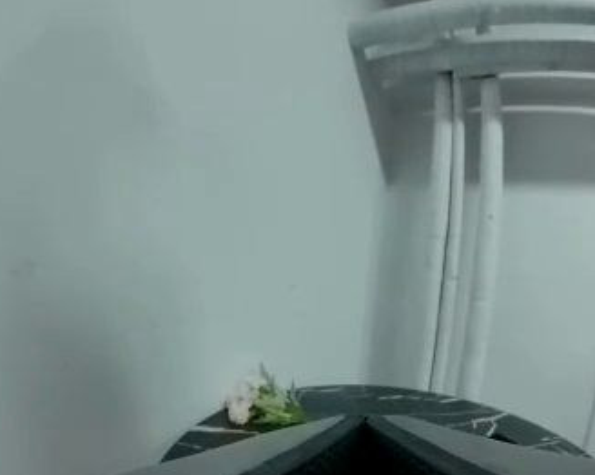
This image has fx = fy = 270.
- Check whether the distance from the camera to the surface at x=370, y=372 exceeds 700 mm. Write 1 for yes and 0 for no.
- 1
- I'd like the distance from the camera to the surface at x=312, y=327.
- 807 mm
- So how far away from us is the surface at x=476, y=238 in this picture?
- 828 mm
